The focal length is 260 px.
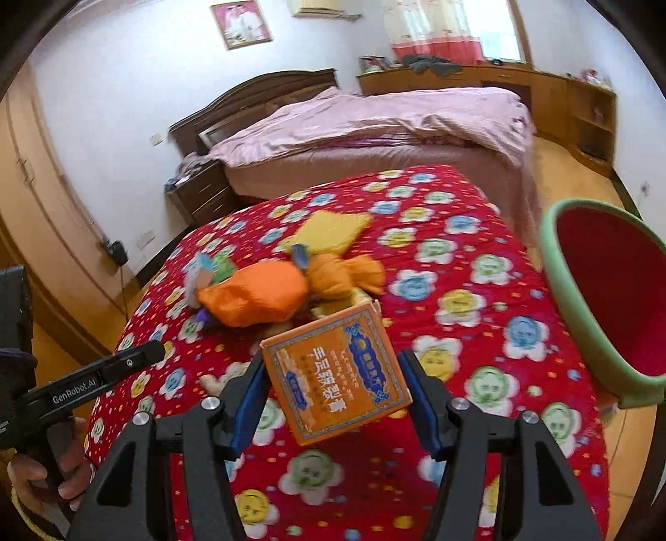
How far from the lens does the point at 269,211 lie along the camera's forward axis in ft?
1.378

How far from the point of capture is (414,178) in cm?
35.8

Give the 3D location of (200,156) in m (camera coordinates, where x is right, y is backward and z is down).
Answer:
(-1.060, -1.638, -1.059)

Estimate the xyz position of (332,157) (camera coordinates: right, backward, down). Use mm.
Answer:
(-5, -1008, -573)

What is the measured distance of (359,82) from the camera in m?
2.714

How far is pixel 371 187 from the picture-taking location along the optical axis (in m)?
0.371

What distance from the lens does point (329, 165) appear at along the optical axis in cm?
103.6

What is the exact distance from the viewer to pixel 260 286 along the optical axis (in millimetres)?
207

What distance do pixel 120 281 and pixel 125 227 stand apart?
76.8cm

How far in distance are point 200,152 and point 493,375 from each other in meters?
2.347

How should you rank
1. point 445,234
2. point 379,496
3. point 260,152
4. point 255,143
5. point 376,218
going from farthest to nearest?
1. point 255,143
2. point 260,152
3. point 376,218
4. point 445,234
5. point 379,496

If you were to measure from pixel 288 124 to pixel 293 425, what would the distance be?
206.2 cm

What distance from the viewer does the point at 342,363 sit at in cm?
9.4

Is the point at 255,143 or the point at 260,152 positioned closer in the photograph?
the point at 260,152

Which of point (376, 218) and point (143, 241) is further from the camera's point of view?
point (143, 241)

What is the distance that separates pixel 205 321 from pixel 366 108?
175.3 centimetres

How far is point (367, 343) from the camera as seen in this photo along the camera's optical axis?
9.6 cm
